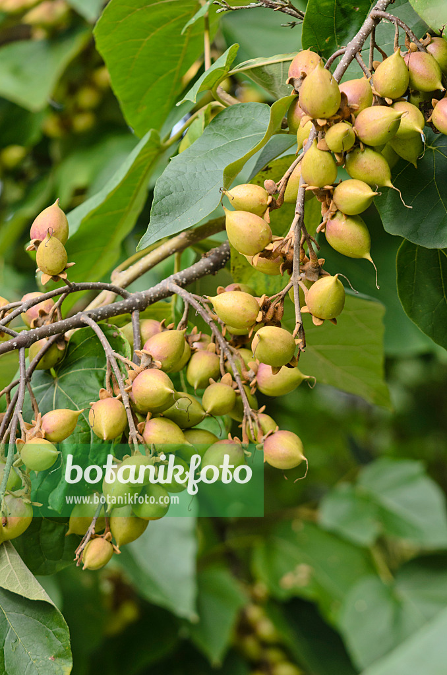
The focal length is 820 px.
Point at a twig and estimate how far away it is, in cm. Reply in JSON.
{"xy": [118, 376], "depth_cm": 47.8}
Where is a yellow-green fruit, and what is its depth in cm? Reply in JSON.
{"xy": [320, 93], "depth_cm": 43.2}
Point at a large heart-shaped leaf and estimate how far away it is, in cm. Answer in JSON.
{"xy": [210, 167], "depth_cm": 51.8}
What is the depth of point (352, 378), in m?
0.766
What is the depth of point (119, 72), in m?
0.722
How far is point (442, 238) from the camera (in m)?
0.507
